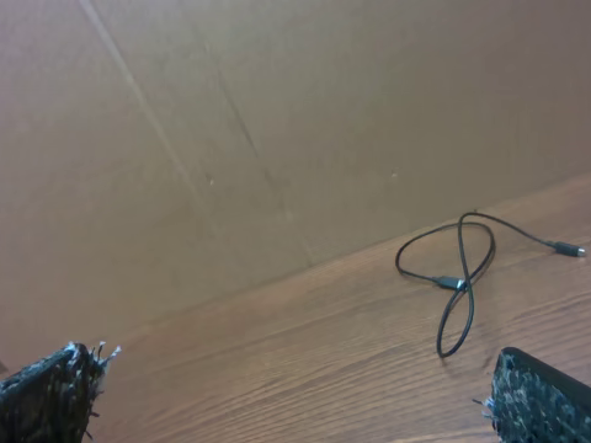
(1) Of the two, the spot at pixel <518, 246> and the spot at pixel <238, 127>, which is closest to the camera?
Solution: spot at pixel <518, 246>
(2) Looking at this photo, is the spot at pixel <558, 58> farther from the camera than the spot at pixel <277, 217>? Yes or no?
Solution: No
(3) How far away does the spot at pixel <394, 380> sit from the point where this was shot? I need it in centimetres. Leave out the unit.
Solution: 44.3
(4) Which is closer to the camera if you compare the spot at pixel <527, 218> and the spot at pixel <304, 211>?
Solution: spot at pixel <527, 218>
(5) If I drew a straight line from the spot at pixel <238, 127> to the spot at pixel <518, 246>, how long would it be? I need it in centimetres. Leave out the unit.
Solution: 45.5
